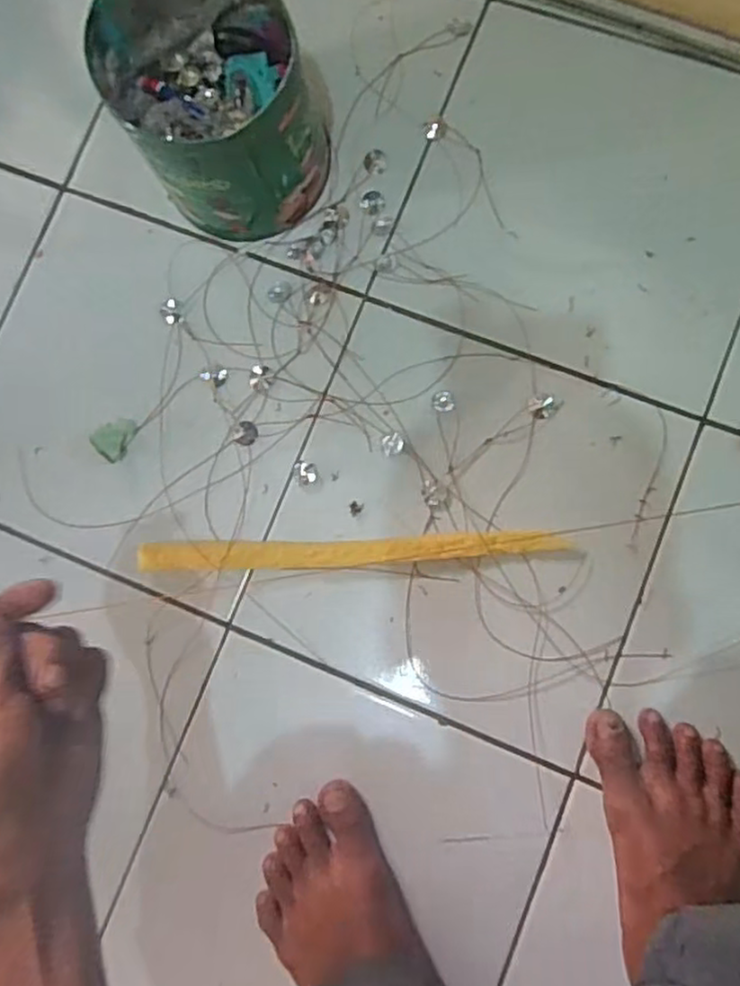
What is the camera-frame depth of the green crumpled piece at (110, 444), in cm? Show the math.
Opposite edges: (89, 436), (135, 436)
True span parallel to the image plane ≈ 3.9 cm
Span in pixels = 135 - 89 = 46 px
Focal length ≈ 690 px
Distance from the camera = focal length × true span / span in pixels = 690 × 3.9 / 46 = 58.5 cm
